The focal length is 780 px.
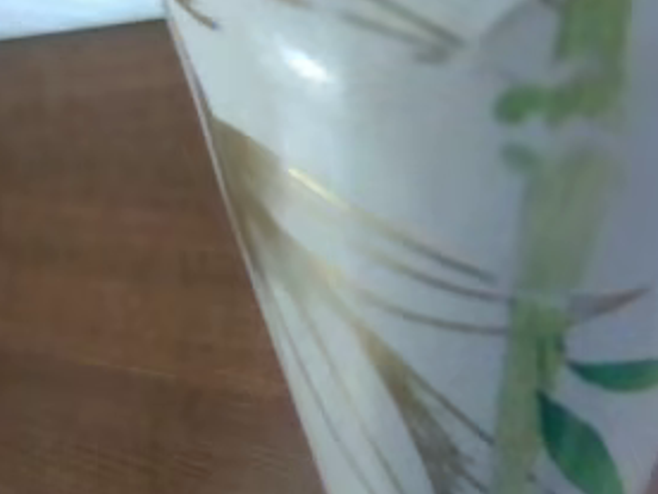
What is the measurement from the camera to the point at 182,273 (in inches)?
12.44

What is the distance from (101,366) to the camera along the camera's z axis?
33.1cm

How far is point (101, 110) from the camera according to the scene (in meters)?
0.375

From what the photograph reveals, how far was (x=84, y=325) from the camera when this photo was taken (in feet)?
1.129

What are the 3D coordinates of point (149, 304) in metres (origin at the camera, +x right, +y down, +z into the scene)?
(-0.069, 0.023, 0.323)

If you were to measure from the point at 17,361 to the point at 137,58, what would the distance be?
0.143 m

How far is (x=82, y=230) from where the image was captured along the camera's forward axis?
36.1 centimetres

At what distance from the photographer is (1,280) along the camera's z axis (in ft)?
1.273

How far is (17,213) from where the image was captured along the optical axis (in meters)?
0.394

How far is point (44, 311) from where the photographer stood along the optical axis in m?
0.363

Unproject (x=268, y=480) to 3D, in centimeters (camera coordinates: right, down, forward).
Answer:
(-1.9, 7.8, 26.6)

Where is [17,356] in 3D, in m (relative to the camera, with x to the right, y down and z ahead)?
(-0.133, 0.048, 0.366)

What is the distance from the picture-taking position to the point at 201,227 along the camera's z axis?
31.5 cm

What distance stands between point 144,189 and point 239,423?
0.377ft

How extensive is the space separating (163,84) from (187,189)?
0.055m

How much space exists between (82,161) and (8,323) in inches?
3.13
